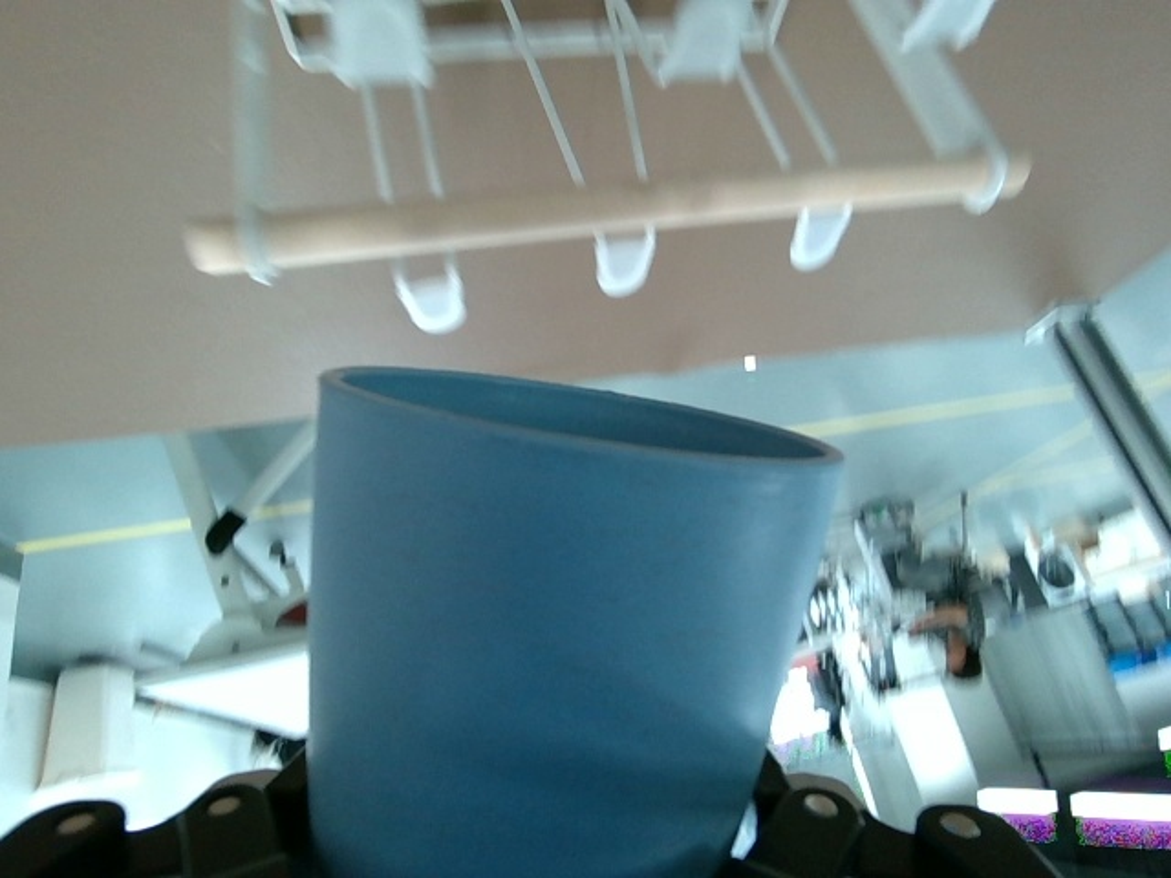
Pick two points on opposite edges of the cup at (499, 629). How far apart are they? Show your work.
Real span: about 6.6 cm
Opposite edges: (309, 620), (793, 643)
Span in pixels = sqrt((793 - 309)^2 + (643 - 620)^2) = 485 px
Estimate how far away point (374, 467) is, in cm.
8.0
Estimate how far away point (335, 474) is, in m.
0.086
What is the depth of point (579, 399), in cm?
14.8
